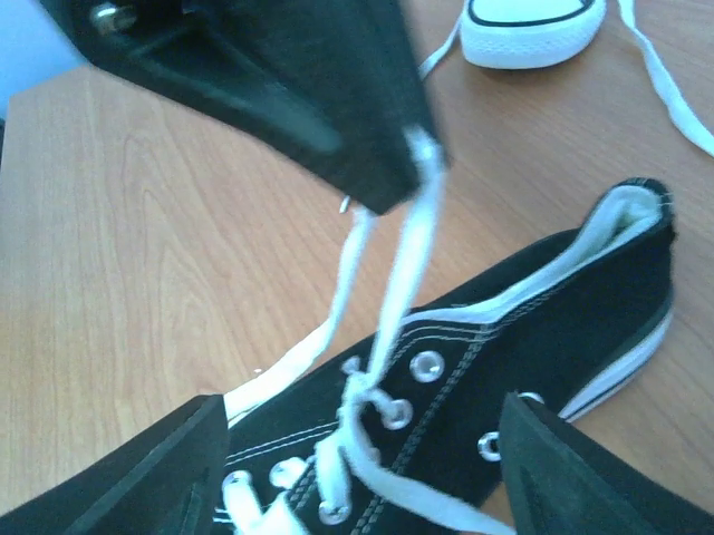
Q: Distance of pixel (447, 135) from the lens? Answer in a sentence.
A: Pixel (447, 135) sits about 284 millimetres away.
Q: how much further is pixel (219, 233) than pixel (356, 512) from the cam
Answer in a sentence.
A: The gap is 139 millimetres.
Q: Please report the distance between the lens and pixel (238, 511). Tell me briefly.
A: Approximately 141 millimetres.
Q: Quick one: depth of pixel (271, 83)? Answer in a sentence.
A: It's 86 millimetres away.
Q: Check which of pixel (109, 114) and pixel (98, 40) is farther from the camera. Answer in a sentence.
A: Pixel (109, 114) is farther.
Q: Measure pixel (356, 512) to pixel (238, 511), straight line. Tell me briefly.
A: Approximately 39 millimetres.
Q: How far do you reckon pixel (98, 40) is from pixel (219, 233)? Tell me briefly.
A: About 199 millimetres.
